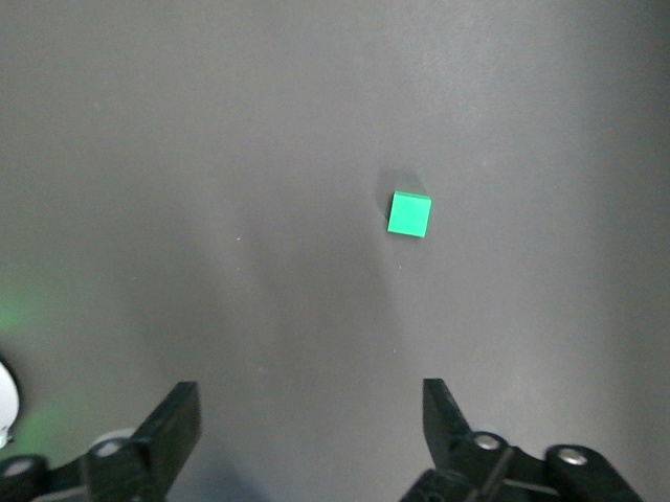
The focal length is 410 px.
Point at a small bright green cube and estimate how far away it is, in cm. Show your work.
Location: (410, 208)
Edge pixels: (406, 233), (413, 193)
Size in pixels = √((413 - 406)² + (233 - 193)²) = 41 px
Actual size ≈ 3.8 cm
Depth = focal length · actual size / size in pixels = 410 · 3.8 / 41 = 38.0 cm
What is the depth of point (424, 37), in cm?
36.7
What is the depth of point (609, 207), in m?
0.379
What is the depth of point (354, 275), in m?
0.433
